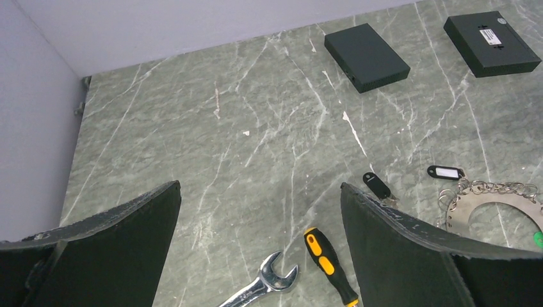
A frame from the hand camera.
(1) Give the range difference of the spot at pixel (389, 62) relative to the spot at pixel (226, 207). In centimetres, please.
Solution: 9.6
(2) Give the range difference of the spot at pixel (424, 56) relative to the spot at pixel (333, 173). In centimetres, please.
Solution: 11.7
(3) what is distance of the spot at pixel (60, 67) to the camera
In centimetres, please.
Solution: 58.1
(4) Depth estimate for the spot at pixel (171, 158), please. In centimetres, please.
Solution: 48.2
(5) Depth reading at the spot at pixel (56, 180) in centimetres?
Solution: 48.5
(6) how far is the spot at pixel (226, 207) from the spot at pixel (333, 173) in real life
In centimetres, please.
Solution: 17.4
